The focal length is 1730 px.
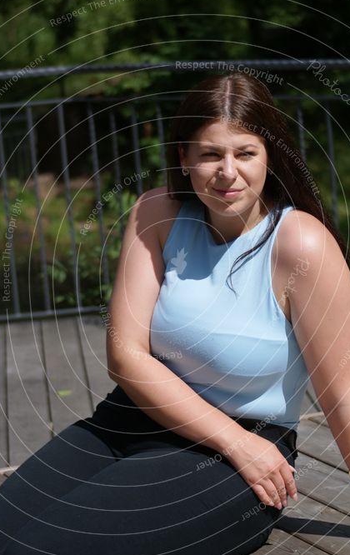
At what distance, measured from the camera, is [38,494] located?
4.00 m

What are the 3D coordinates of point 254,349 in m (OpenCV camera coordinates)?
(0.18, 0.16, 3.85)

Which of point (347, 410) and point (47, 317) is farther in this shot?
point (47, 317)

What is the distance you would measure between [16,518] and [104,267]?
523 cm

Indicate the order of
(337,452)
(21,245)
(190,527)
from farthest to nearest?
(21,245) → (337,452) → (190,527)

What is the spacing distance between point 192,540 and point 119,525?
0.57ft

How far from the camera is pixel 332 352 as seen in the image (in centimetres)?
374

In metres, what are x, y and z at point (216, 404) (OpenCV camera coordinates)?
(0.09, 0.29, 3.97)

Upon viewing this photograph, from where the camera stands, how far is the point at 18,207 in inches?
511

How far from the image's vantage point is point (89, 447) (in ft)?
13.7

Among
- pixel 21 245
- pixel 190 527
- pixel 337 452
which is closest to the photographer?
pixel 190 527

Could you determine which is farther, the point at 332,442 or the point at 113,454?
the point at 332,442

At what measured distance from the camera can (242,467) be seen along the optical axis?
3753mm

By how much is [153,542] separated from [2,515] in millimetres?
474

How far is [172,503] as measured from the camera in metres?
3.67

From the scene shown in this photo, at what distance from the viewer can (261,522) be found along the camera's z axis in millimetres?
3815

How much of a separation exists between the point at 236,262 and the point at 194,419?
1.35 feet

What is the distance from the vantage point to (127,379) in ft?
13.1

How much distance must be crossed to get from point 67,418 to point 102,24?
5.85 meters

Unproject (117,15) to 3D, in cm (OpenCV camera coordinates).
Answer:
(-38, -173, 1141)

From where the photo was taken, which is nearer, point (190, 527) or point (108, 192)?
point (190, 527)

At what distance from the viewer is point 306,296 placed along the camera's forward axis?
3.75 metres

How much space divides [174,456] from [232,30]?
8120 millimetres
